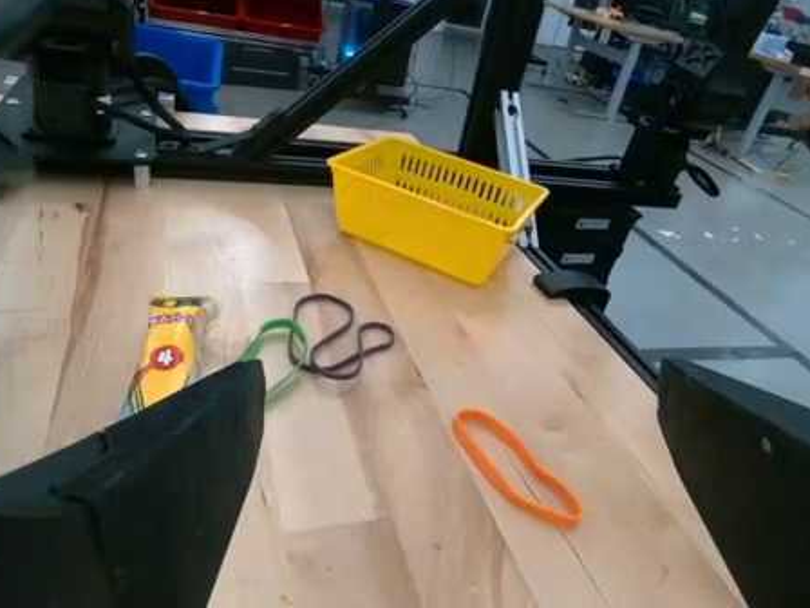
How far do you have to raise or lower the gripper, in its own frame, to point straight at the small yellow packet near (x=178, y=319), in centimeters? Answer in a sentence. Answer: The gripper's vertical error to the small yellow packet near (x=178, y=319), expressed in its own frame, is 5.8 centimeters down.
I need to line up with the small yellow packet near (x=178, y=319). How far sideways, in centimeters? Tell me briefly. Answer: For the small yellow packet near (x=178, y=319): 12.7 centimeters left.
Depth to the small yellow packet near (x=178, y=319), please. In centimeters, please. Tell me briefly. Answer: Depth: 28.9 centimeters.
